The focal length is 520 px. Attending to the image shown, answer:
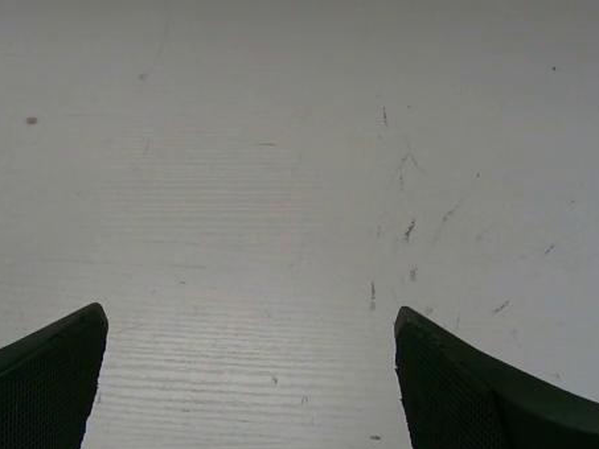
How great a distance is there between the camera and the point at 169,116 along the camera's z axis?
31.6cm

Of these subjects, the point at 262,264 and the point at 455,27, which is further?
the point at 455,27

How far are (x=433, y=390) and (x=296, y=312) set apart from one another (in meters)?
0.15

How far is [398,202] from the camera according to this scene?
0.957ft

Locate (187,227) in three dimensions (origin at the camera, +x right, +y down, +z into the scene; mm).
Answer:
(-60, 2, 277)

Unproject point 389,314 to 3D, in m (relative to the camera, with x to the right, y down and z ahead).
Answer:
(0.044, 0.045, 0.257)

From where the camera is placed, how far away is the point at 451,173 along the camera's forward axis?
304mm

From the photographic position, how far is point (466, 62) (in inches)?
13.88

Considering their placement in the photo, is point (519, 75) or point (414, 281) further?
point (519, 75)

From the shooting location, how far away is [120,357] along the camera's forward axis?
0.780ft

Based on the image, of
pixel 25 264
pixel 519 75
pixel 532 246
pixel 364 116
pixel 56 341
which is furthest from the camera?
pixel 519 75

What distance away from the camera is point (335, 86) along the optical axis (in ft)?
1.10

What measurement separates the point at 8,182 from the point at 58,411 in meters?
0.22

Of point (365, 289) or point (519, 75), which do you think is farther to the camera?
point (519, 75)

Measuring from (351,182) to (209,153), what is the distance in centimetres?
8.3

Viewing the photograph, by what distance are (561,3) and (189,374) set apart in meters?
0.36

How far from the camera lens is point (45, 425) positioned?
10.6 cm

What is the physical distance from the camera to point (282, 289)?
0.26 metres

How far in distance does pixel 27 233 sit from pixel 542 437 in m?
0.27

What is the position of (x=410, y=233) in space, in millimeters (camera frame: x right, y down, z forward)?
(59, 5, 282)

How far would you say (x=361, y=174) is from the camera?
30.0 centimetres

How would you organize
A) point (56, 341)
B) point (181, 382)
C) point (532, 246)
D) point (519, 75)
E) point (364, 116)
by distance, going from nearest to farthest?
point (56, 341)
point (181, 382)
point (532, 246)
point (364, 116)
point (519, 75)

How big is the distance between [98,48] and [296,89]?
0.14m
